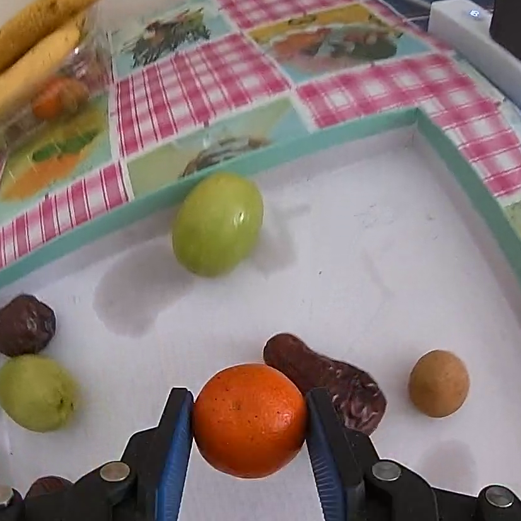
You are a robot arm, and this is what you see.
The physical width of the round green fruit at column 216, row 226 comes out to 1.5 inches.
Comparing the small brown fruit at column 437, row 383 and the round green fruit at column 216, row 226, the smaller distance from the camera belongs to the small brown fruit.
